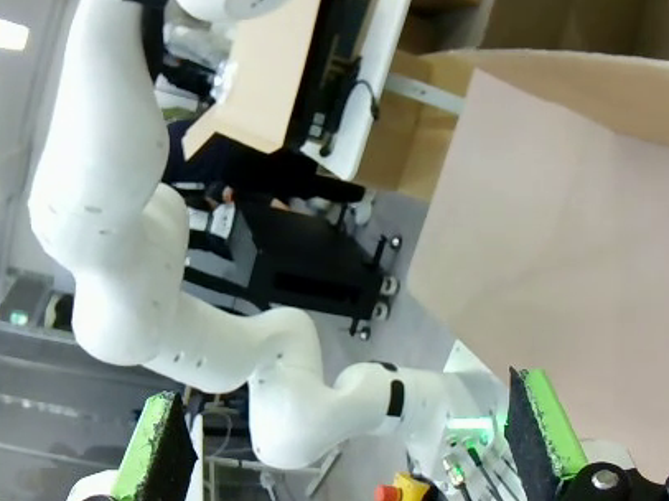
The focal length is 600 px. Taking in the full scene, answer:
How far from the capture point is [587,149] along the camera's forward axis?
2.167ft

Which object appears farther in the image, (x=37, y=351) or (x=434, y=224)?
(x=37, y=351)

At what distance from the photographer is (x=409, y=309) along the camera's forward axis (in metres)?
2.704

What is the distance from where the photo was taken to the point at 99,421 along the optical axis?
385.0 centimetres

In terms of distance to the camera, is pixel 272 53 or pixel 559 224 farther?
pixel 272 53

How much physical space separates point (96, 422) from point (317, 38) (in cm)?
329.8

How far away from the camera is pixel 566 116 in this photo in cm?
70.7

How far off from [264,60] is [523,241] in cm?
115.9

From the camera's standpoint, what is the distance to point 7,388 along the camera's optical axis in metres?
3.734

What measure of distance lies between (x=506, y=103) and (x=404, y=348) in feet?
6.379

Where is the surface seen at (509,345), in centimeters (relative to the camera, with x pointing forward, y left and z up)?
(72.4, -22.0, -11.8)

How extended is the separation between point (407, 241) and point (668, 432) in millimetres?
2388

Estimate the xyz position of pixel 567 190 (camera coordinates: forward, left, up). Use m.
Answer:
(0.681, -0.280, 0.073)

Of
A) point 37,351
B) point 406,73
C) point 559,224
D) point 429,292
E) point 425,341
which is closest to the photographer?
point 559,224

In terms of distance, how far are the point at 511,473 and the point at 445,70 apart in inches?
63.32

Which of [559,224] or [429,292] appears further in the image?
[429,292]

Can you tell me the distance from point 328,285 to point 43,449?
7.261ft

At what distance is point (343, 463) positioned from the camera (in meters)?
3.010

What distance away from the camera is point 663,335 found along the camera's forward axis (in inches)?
19.95

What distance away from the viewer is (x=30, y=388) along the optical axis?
12.631 ft

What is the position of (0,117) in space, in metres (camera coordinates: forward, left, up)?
(3.886, 2.463, 0.990)

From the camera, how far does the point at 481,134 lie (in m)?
0.895

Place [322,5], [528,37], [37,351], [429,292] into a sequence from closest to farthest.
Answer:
[528,37], [429,292], [322,5], [37,351]
